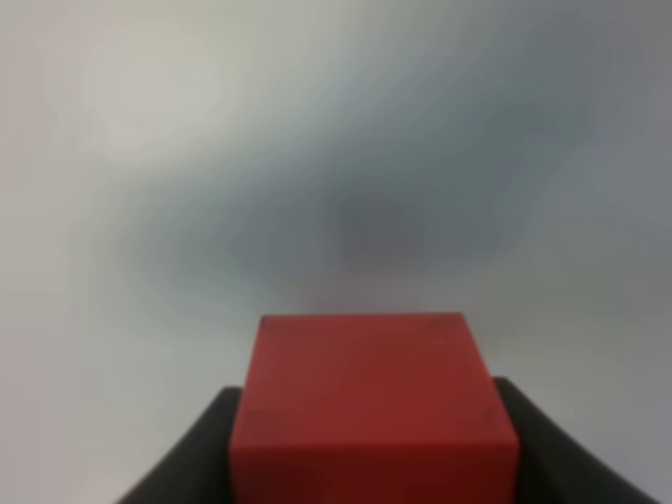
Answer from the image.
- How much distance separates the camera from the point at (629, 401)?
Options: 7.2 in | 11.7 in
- 7.2 in
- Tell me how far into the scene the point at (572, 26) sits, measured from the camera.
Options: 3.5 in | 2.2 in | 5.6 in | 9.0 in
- 5.6 in
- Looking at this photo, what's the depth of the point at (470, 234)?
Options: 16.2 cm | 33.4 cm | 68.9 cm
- 16.2 cm
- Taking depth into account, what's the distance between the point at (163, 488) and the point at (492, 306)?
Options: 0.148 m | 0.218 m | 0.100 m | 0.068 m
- 0.100 m
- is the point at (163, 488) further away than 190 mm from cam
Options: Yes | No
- No
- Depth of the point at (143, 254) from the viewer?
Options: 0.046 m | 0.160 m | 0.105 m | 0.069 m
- 0.160 m
